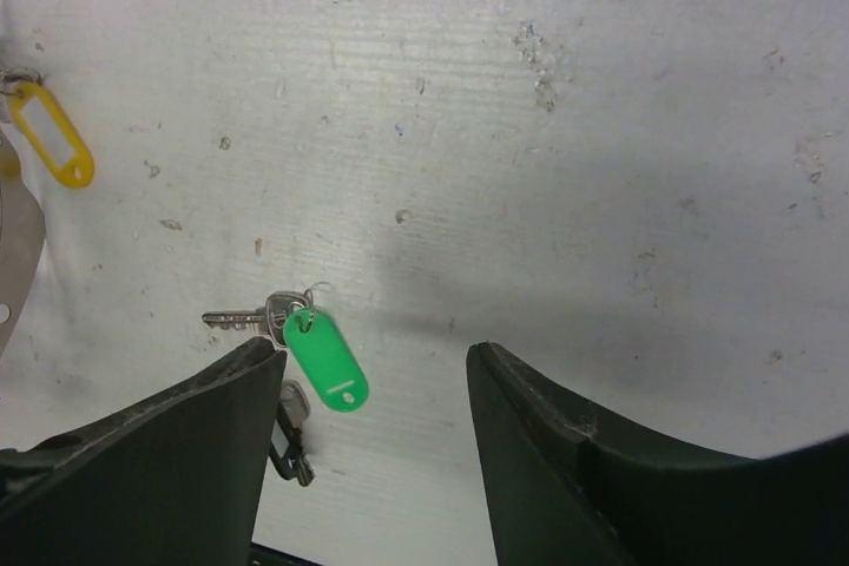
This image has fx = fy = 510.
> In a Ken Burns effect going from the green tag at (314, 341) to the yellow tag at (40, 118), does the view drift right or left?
left
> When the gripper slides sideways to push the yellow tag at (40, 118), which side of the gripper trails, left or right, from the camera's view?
right
